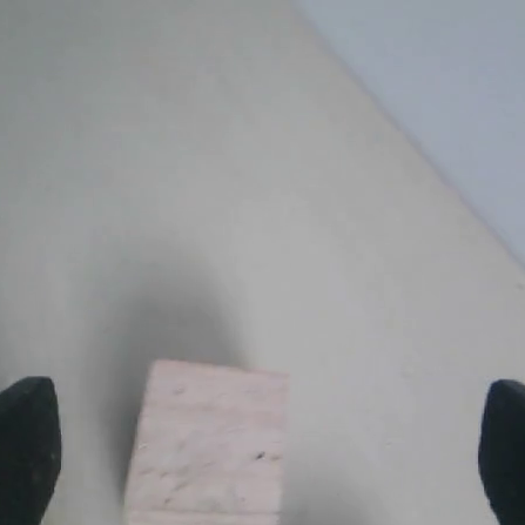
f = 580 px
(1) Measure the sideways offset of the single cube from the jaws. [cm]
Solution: left: 2 centimetres
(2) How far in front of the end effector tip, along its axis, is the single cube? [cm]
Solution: 9 centimetres
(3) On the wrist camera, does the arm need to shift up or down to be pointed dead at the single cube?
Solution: down
